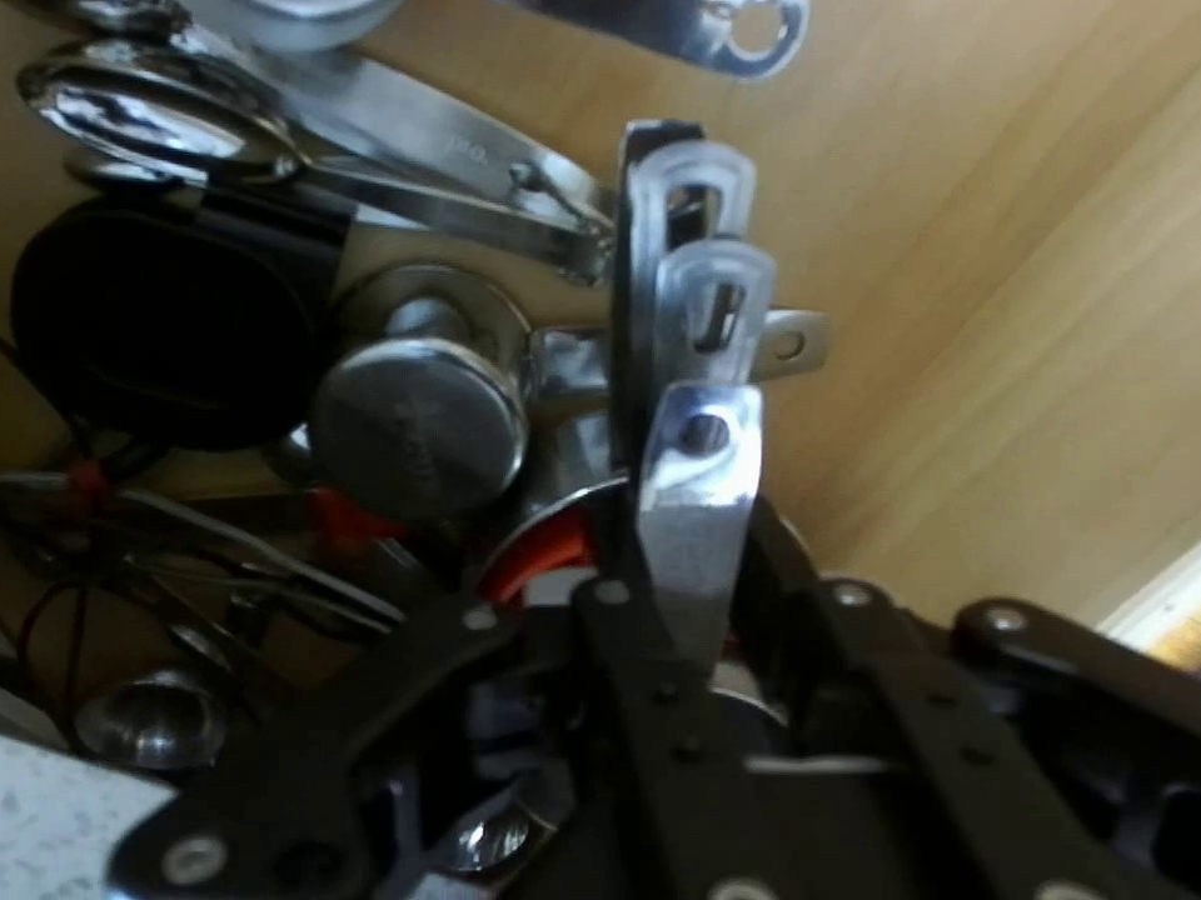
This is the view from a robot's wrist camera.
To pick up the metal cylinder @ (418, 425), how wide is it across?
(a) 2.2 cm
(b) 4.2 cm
b

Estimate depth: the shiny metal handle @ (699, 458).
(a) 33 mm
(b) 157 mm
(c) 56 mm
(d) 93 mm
b

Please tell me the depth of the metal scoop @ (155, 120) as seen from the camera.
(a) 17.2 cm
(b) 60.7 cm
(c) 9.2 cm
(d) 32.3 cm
a

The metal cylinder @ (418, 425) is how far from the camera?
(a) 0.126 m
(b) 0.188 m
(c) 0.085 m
b

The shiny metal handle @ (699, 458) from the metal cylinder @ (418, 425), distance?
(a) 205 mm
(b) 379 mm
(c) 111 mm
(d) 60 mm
d

